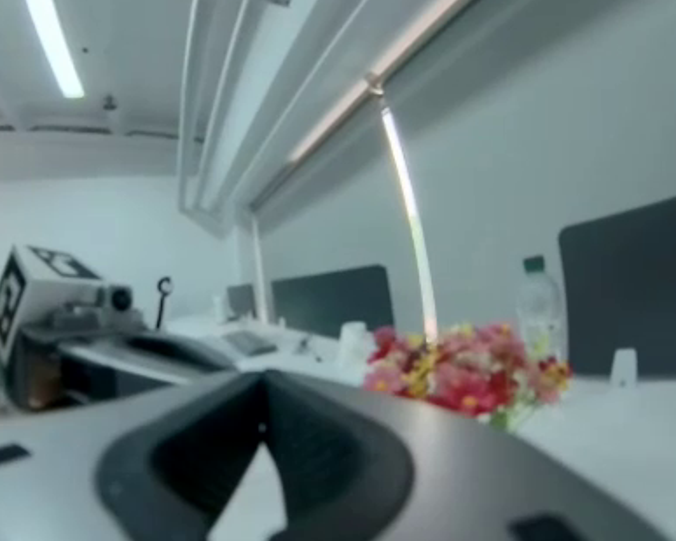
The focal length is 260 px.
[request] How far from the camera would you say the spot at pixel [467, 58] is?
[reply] About 0.669 metres.
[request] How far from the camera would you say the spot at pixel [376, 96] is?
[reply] About 1.004 metres.
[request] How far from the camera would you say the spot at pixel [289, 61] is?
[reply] About 1.000 metres.
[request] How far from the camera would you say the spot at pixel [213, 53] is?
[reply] About 1.638 metres.
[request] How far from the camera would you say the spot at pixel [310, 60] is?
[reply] About 1.015 metres.
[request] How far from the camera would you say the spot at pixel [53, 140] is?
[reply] About 1.832 metres.
